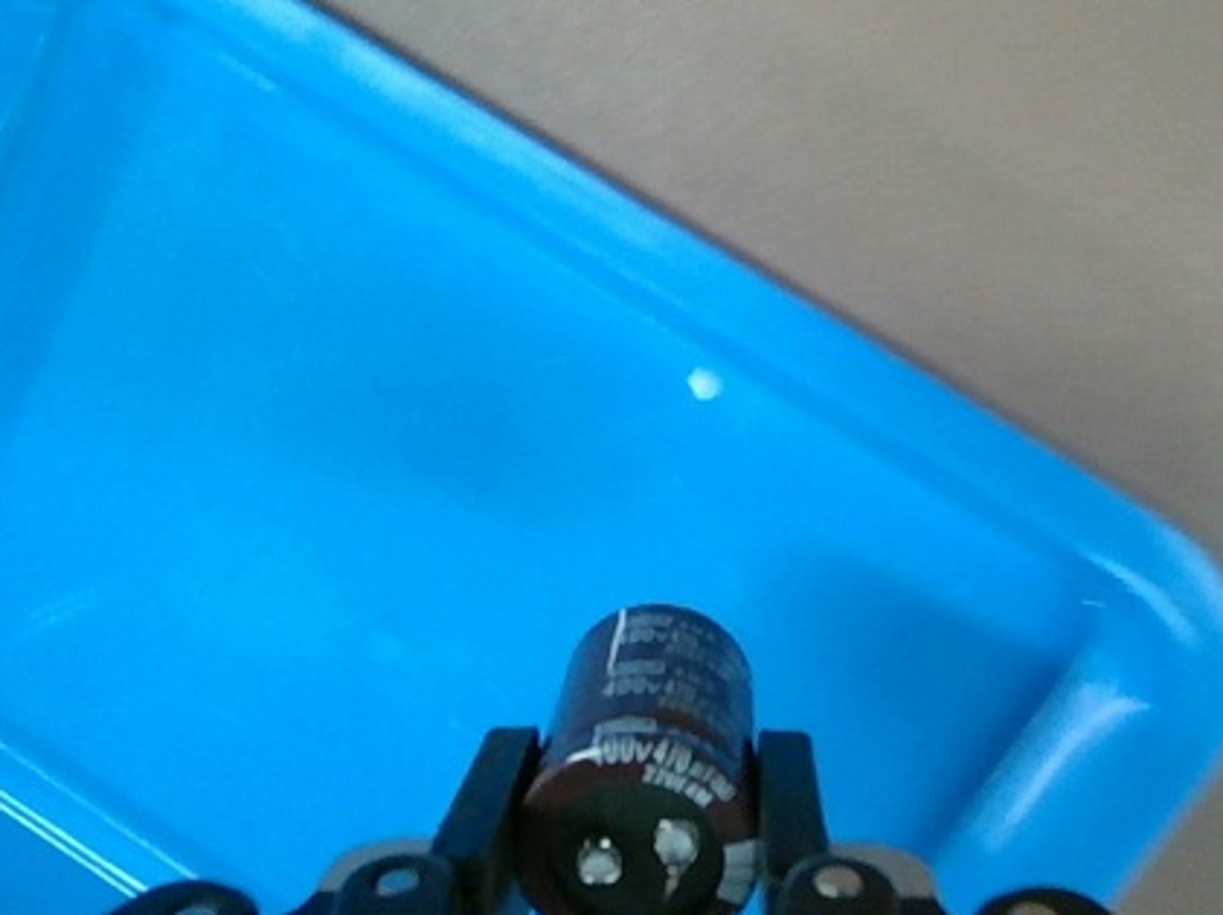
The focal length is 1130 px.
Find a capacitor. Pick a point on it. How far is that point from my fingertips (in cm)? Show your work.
Where the fingertips would meet: at (644, 836), depth ≈ 16.4 cm
Capacitor: at (637, 820), depth ≈ 13.4 cm
Ahead = object depth − fingertip depth = 13.4 − 16.4 = -3.0 cm
Right of the fingertips ≈ 0.1 cm
Down from the fingertips ≈ -1.3 cm
Total distance = √(ahead² + right² + down²) = √((-3.0)² + 0.1² + (-1.3)²) = 3.3 cm
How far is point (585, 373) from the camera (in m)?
0.261
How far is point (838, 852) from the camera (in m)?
0.126
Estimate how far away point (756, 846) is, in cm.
13.5
